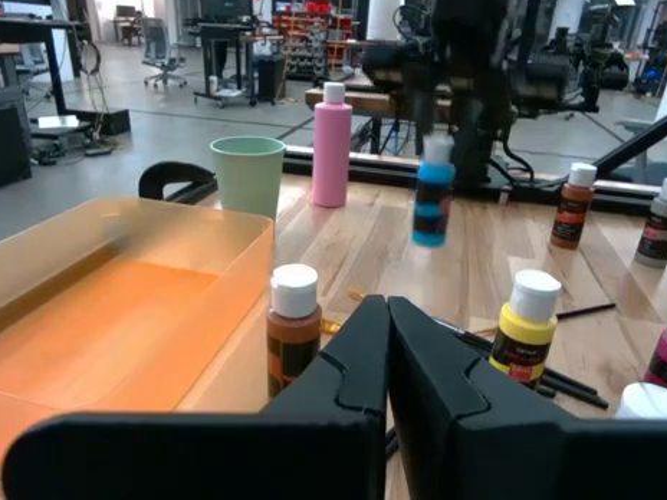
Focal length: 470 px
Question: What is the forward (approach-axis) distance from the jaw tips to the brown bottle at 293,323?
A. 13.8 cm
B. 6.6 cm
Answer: A

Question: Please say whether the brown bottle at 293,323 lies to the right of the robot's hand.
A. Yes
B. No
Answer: B

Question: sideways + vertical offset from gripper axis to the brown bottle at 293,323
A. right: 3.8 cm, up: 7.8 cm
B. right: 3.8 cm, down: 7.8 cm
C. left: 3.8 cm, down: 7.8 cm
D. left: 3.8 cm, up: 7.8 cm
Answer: C

